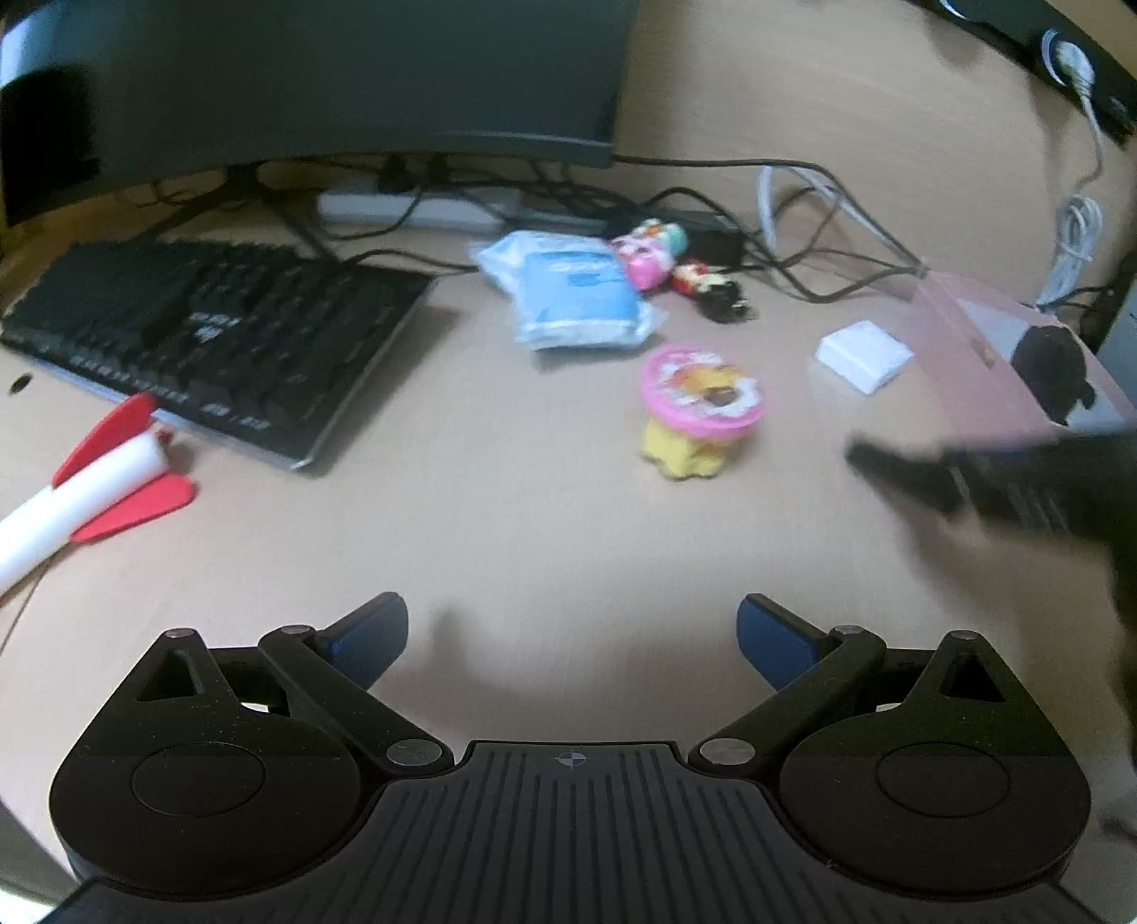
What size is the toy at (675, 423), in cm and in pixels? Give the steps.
True size: about 5.8 cm
Edges: (648, 459), (724, 361)
Apparent size = sqrt((724 - 648)^2 + (459 - 361)^2) = 124 px
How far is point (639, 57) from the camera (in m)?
0.35
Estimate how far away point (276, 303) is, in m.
0.25
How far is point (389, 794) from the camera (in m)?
0.05
